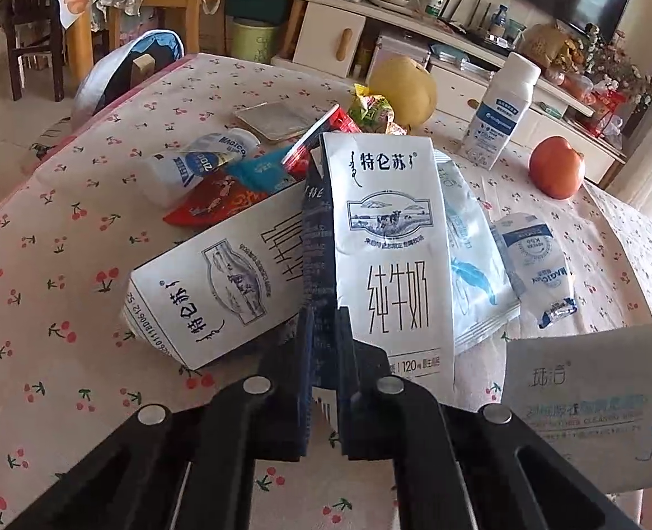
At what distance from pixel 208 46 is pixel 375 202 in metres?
1.755

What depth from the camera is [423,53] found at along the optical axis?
1.124 metres

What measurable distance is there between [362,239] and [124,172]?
198 millimetres

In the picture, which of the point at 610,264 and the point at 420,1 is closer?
the point at 610,264

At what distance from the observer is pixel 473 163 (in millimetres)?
358

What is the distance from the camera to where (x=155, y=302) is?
138mm

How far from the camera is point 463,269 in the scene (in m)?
0.196

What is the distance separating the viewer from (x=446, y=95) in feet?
4.064

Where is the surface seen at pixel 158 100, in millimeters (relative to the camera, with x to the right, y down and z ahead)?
(-176, -167, 295)

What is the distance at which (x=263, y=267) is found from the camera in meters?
0.148

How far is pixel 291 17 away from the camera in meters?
1.137

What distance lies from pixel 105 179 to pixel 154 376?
15.7 cm

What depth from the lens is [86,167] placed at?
21.4 cm

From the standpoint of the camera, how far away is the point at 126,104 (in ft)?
0.910

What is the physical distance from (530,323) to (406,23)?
4.276ft

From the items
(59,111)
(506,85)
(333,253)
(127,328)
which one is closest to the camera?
(333,253)

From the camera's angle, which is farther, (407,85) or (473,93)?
(473,93)

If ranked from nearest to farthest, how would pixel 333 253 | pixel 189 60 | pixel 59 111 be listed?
pixel 333 253 < pixel 189 60 < pixel 59 111

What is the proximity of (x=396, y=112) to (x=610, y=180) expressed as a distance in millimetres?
1762

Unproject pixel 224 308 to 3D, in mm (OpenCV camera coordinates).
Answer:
(-44, 19, 144)

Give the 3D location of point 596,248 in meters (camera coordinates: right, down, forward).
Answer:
(0.325, -0.011, 0.318)

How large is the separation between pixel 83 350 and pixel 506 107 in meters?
0.408

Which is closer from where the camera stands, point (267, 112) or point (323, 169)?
point (323, 169)
